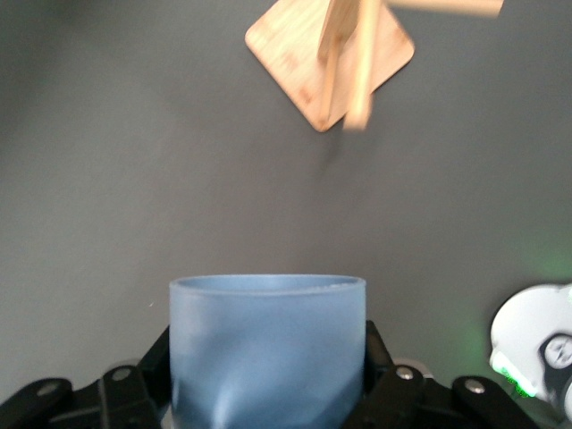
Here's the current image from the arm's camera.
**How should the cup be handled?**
Grip it gently by its sides and keep it upright in case there is something in it.

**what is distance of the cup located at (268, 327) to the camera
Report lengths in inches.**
4

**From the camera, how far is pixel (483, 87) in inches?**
18

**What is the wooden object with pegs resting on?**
A plain grey surface

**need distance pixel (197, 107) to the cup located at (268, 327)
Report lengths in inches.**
17

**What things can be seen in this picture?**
A blue cup, a wooden stand with pegs, a white device with a green light, and black gripper fingers

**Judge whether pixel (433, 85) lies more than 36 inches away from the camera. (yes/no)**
no

